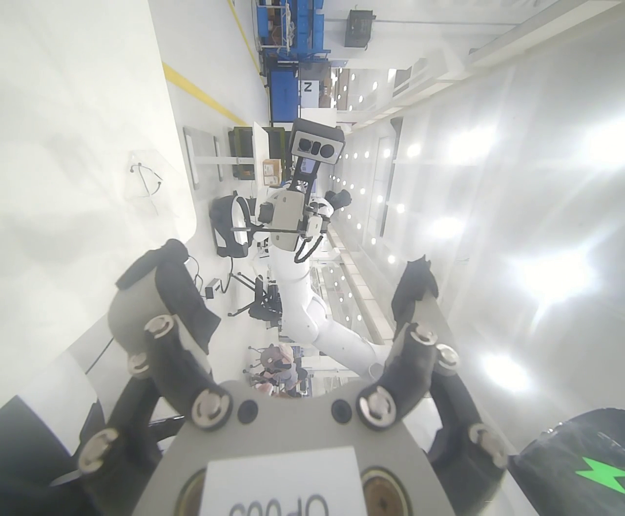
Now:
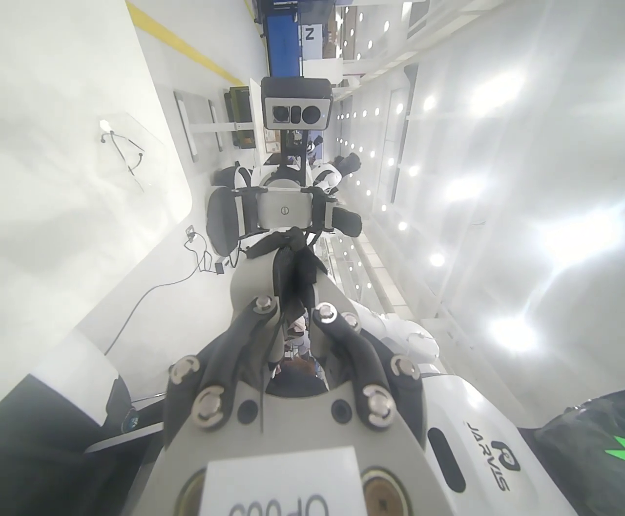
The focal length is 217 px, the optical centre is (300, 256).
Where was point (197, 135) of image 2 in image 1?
[201, 166]
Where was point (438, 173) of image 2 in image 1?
[423, 211]
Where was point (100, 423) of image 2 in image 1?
[71, 452]
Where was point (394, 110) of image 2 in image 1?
[382, 154]
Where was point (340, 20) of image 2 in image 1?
[334, 78]
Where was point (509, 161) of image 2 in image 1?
[486, 204]
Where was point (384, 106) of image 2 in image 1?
[373, 150]
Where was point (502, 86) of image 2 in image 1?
[476, 140]
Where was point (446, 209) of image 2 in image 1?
[431, 244]
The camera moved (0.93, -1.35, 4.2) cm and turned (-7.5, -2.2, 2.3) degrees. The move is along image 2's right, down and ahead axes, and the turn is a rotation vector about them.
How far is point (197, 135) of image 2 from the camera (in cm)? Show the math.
In image 1: (201, 166)
Lens distortion: small
Corrected for the turn = (201, 166) rotated by (7.5, 2.2, -2.3) degrees = (201, 137)
Disparity in x = 201 - 197 = 4 px, too small to triangulate
Estimated depth ≈ 202.7 cm
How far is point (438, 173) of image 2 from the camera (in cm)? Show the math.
In image 1: (423, 211)
Lens distortion: small
Corrected for the turn = (423, 211) rotated by (7.5, 2.2, -2.3) degrees = (437, 173)
Disparity in x = 437 - 438 = -1 px, too small to triangulate
Estimated depth ≈ 515.2 cm
